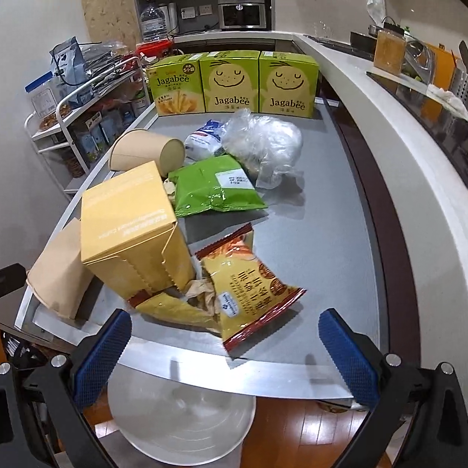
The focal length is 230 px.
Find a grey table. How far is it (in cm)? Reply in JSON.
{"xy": [312, 237], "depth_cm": 21.8}
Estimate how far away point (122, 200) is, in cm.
16.1
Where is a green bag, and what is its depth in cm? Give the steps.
Location: (216, 185)
Edge pixels: (175, 189), (250, 181)
Size in the image = sqrt((250 - 175)^2 + (189 - 181)^2) = 75 px
Physical size ≈ 7.5 cm
Distance = focal length * physical size / size in the image = 230 * 7.5 / 75 = 23.0 cm
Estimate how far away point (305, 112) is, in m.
0.35
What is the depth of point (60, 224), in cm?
23.8
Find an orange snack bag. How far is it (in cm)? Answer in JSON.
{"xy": [249, 289], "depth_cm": 15.7}
